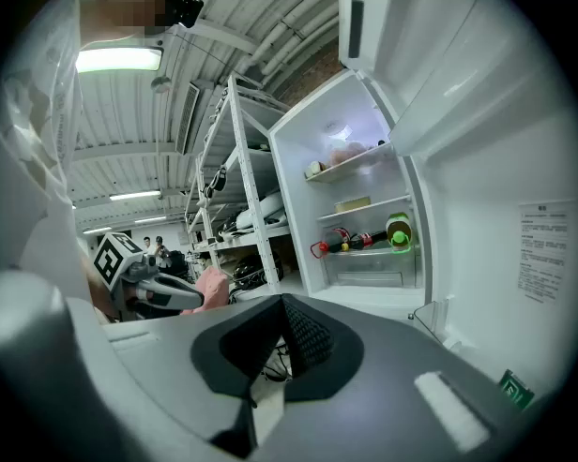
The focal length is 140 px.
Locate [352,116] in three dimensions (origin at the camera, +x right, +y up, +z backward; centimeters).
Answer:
(28.7, 50.9, -50.0)

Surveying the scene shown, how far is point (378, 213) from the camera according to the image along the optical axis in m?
0.69

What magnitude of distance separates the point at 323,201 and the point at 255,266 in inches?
29.21

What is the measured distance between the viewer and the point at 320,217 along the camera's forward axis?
701 mm

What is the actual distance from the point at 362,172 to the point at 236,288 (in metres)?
1.23

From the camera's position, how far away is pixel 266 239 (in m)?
0.57

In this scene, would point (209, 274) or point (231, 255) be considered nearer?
point (209, 274)

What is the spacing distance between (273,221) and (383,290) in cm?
62.1

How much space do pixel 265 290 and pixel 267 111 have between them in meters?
1.30

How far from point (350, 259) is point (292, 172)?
45.1cm

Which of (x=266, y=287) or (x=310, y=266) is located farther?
(x=266, y=287)

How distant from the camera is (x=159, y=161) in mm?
2033

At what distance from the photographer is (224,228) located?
3.641 feet

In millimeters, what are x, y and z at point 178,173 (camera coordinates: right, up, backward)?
(-2646, 1369, -2736)

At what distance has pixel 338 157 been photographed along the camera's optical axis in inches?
20.57

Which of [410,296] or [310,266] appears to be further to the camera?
[310,266]

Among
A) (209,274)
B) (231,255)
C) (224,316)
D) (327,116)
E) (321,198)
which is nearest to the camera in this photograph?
(224,316)

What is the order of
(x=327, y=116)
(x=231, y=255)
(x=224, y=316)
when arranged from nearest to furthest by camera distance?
(x=224, y=316), (x=327, y=116), (x=231, y=255)

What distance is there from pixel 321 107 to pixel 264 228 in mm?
538

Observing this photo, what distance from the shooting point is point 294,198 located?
0.59 metres

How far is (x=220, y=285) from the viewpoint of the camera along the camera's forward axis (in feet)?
2.28

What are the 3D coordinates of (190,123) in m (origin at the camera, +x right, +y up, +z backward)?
(-1.257, 1.375, -1.305)

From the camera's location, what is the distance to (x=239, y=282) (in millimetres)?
1107
